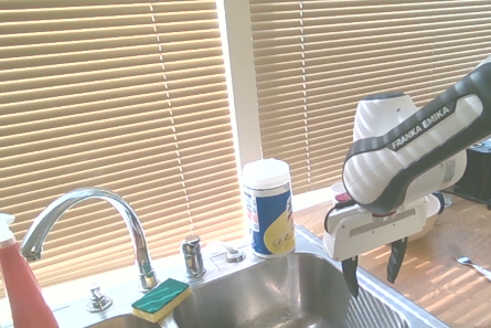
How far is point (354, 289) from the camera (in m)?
0.76
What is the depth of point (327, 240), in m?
0.70
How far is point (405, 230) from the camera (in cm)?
75.4
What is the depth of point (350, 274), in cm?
74.5
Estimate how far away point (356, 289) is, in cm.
75.7
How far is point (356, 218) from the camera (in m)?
0.69
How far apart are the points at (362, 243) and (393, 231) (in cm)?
6.5
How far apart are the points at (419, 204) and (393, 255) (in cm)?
10.7
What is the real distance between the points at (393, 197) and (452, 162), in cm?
11.1
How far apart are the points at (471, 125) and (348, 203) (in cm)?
28.5
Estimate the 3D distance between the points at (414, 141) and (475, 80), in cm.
9.1
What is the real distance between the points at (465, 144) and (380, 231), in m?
0.30
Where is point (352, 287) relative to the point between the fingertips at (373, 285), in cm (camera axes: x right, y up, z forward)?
-4.3, 0.3, -3.2
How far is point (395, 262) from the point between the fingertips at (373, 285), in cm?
5.8
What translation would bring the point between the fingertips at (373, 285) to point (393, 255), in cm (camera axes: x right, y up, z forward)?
3.5, 5.5, -0.7
